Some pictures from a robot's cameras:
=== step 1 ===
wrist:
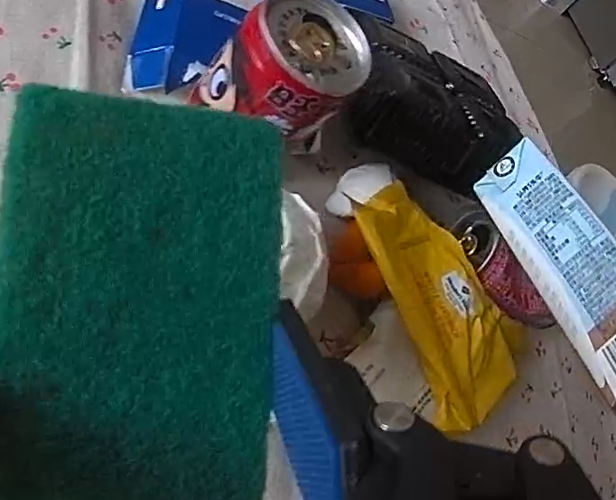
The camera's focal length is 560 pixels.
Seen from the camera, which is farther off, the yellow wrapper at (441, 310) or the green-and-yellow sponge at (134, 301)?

The yellow wrapper

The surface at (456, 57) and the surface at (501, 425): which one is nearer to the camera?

The surface at (501, 425)

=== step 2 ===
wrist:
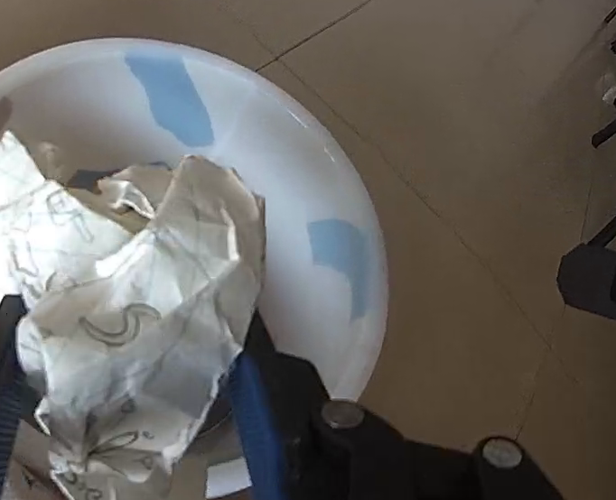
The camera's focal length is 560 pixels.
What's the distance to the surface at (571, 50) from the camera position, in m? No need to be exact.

1.48 meters

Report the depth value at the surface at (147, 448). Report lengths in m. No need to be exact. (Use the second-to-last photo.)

0.10 meters

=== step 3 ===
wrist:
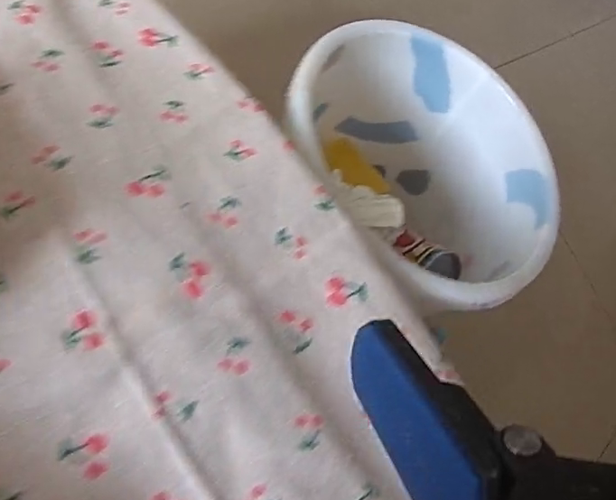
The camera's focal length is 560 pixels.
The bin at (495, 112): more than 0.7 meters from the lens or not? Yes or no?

No

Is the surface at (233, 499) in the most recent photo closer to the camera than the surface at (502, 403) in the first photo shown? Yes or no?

Yes

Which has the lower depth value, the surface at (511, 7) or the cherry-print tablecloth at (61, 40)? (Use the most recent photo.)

The cherry-print tablecloth at (61, 40)

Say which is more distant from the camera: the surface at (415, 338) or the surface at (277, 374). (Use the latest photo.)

The surface at (415, 338)

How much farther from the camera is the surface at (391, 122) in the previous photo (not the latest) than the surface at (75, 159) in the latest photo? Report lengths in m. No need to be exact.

0.62 meters

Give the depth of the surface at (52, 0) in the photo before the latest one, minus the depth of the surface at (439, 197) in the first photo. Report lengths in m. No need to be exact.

0.27 meters

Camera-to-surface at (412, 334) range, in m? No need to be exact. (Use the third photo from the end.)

0.23 meters

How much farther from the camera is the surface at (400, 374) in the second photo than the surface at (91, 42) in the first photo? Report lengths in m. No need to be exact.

0.39 meters

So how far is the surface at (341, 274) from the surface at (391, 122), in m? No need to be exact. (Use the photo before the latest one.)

0.61 meters

